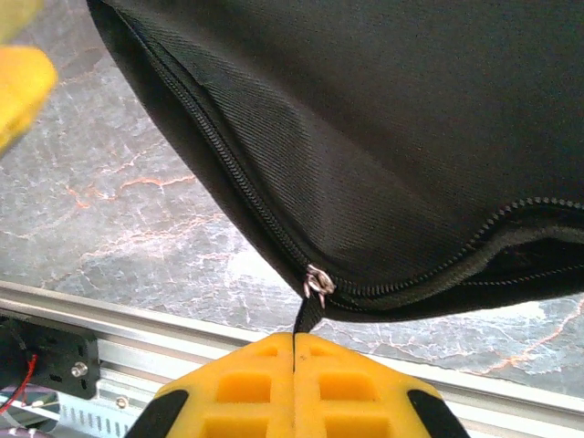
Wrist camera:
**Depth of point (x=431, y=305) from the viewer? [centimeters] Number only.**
14.5

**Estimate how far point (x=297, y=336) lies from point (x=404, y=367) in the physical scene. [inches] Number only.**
7.4

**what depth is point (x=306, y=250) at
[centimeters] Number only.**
14.1

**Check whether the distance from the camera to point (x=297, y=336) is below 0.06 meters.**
no

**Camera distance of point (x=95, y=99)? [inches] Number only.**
11.0

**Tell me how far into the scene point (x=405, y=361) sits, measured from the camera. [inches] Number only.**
9.6

